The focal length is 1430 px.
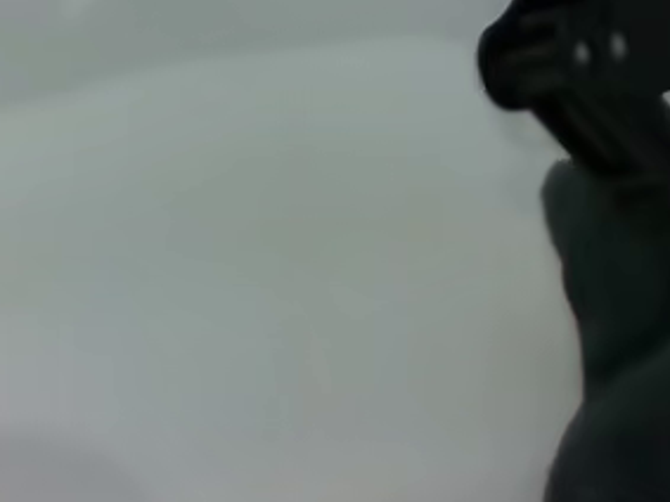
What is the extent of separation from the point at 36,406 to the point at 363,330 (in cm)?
8.6

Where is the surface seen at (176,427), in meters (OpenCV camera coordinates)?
(-0.039, 0.044, 0.354)

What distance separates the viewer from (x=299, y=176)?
1.361 ft

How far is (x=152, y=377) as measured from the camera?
1.196ft

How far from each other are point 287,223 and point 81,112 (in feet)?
0.272

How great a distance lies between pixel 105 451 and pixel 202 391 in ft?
0.094

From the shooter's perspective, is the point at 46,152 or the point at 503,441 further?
the point at 46,152

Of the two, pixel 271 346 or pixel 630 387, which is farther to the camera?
pixel 271 346

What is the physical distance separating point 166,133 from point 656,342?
0.167m

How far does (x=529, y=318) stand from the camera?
37.3 centimetres

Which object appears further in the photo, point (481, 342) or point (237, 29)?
point (237, 29)

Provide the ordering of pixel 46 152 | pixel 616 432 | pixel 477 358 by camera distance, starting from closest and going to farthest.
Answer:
1. pixel 616 432
2. pixel 477 358
3. pixel 46 152

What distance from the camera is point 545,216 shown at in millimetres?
397

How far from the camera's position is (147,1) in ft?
1.572

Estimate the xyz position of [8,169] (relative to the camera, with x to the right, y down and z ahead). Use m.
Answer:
(-0.097, -0.024, 0.423)

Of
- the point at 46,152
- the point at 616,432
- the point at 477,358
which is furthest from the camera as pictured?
the point at 46,152

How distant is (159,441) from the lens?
0.351 m

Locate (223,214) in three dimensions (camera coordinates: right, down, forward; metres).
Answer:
(-0.032, -0.010, 0.405)

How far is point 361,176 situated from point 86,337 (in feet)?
0.307

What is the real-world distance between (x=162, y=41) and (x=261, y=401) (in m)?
0.155

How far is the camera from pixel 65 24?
0.473m

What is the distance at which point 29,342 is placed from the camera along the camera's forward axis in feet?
1.229

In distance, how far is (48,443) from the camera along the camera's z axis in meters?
0.352
